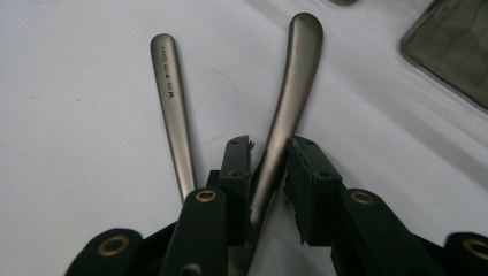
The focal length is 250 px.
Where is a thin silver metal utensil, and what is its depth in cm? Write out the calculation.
Position in the image: (165, 63)
Edges: (164, 119), (185, 115)
Span in pixels = sqrt((185 - 164)^2 + (119 - 115)^2) = 21 px
True span: about 1.0 cm
Depth = focal length * true span / span in pixels = 250 * 1.0 / 21 = 11.9 cm
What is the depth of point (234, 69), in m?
0.124
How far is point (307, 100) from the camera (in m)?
0.119
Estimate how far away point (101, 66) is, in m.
0.127
